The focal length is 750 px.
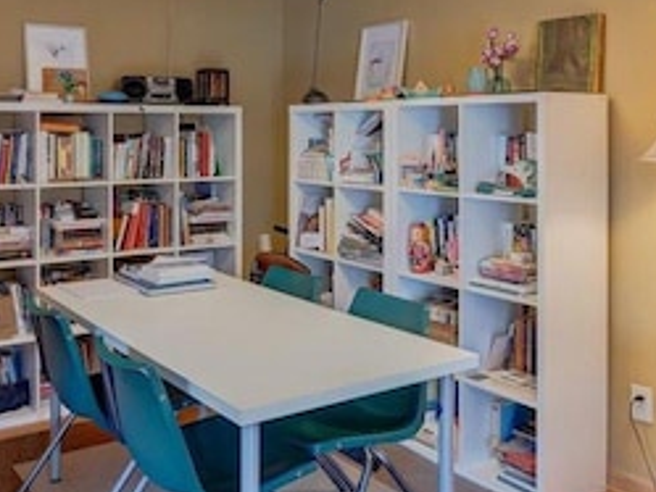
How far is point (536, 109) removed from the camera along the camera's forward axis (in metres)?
2.88

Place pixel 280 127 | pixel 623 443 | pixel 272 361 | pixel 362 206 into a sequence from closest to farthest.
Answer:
pixel 272 361 < pixel 623 443 < pixel 362 206 < pixel 280 127

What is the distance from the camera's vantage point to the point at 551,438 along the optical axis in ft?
9.32

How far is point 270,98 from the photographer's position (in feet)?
15.1

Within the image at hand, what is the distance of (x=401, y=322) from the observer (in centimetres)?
258

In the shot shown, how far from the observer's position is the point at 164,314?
244 centimetres

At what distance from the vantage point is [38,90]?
3.61 meters

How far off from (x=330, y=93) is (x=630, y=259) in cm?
198

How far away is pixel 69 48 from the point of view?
12.3ft

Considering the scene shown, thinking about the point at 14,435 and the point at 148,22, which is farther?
the point at 148,22

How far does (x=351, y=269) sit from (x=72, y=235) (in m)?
1.37

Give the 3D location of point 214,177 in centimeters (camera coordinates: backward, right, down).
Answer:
(-399, -62, -38)

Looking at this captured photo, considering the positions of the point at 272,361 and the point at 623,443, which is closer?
the point at 272,361

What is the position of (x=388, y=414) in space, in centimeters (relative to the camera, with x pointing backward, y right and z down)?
(-240, 17, 50)

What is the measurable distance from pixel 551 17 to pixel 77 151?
2.24m

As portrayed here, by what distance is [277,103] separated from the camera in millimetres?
4625

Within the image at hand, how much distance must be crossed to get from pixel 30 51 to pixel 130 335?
212 centimetres

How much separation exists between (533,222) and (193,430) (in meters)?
1.54

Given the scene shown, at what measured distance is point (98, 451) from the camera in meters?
3.22

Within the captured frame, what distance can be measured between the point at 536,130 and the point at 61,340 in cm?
185

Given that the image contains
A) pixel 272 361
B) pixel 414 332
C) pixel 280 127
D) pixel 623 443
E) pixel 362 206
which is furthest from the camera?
pixel 280 127

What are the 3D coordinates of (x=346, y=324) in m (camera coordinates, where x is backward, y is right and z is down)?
(-2.40, 0.05, 0.23)

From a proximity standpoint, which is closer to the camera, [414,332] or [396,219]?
[414,332]
